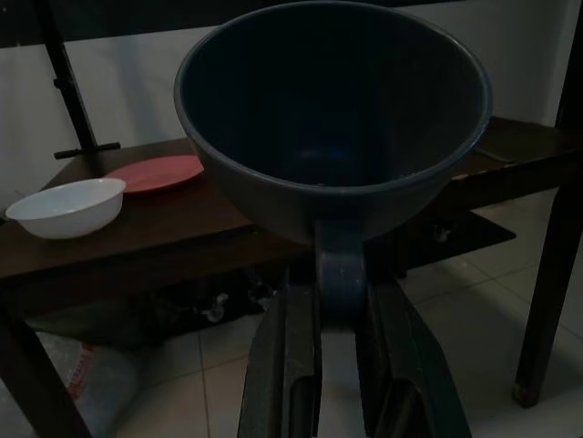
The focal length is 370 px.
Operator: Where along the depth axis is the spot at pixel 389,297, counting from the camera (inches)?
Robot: 3 in
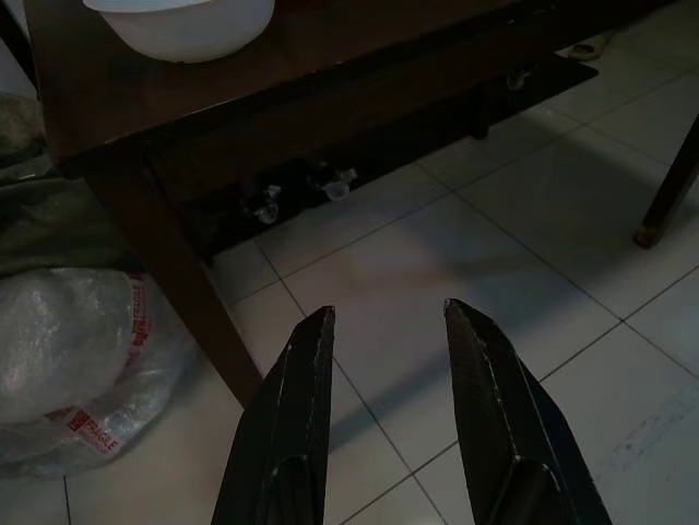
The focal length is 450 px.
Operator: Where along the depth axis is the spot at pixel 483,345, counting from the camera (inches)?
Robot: 3 in
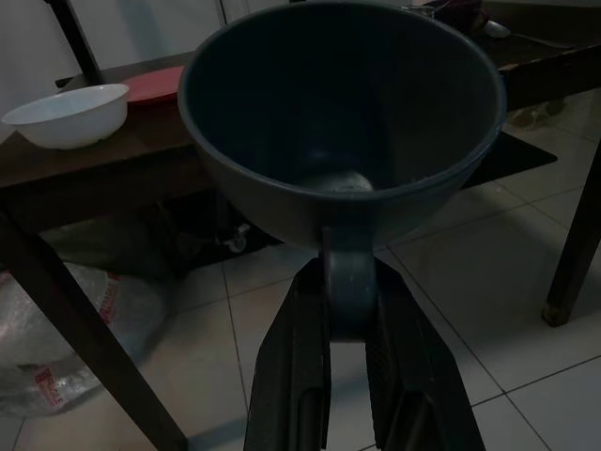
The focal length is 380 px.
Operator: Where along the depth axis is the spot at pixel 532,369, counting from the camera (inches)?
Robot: 33 in
